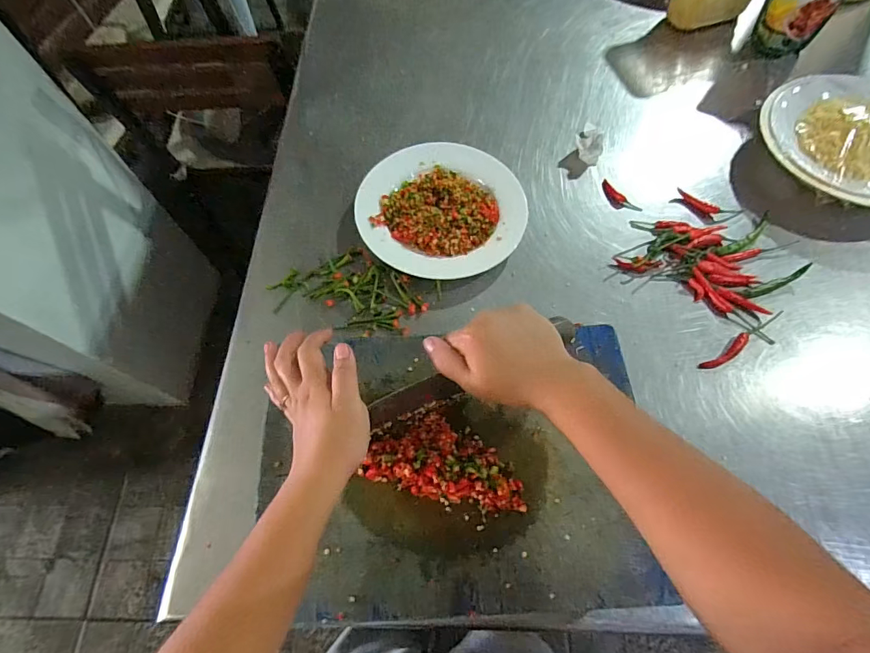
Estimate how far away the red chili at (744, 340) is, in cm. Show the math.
Edges: (697, 368), (783, 311)
Real span ≈ 10.6 cm
Apparent span = sqrt((783 - 697)^2 + (368 - 311)^2) = 103 px
Focal length ≈ 440 px
Distance from the camera = focal length * real span / apparent span = 440 * 10.6 / 103 = 45.3 cm
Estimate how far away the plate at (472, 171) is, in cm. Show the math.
Edges: (353, 211), (528, 211)
Real span ≈ 20.7 cm
Apparent span = 528 - 353 = 175 px
Distance from the camera = focal length * real span / apparent span = 440 * 20.7 / 175 = 52.0 cm
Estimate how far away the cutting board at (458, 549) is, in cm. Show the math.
Edges: (295, 619), (695, 619)
Real span ≈ 34.6 cm
Apparent span = 695 - 295 = 400 px
Distance from the camera = focal length * real span / apparent span = 440 * 34.6 / 400 = 38.1 cm
